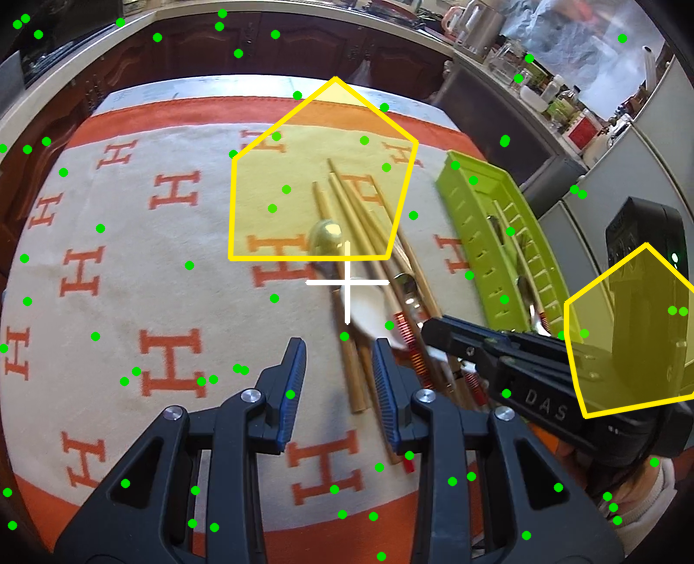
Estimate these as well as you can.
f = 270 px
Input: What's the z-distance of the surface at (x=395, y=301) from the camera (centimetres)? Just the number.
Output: 18.8
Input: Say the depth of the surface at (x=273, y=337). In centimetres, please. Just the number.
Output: 16.6
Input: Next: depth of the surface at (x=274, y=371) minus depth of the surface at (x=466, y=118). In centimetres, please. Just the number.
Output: -67.1
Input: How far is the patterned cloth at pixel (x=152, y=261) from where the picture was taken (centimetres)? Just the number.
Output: 16.2
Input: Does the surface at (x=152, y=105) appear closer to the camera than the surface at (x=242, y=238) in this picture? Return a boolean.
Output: False
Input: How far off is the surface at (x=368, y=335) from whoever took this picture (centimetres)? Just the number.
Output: 16.7
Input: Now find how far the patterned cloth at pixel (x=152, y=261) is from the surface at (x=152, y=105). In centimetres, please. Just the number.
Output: 25.8
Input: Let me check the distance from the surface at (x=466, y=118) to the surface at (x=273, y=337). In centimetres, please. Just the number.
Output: 97.4
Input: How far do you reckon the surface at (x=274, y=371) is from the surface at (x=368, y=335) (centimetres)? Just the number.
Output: 8.8
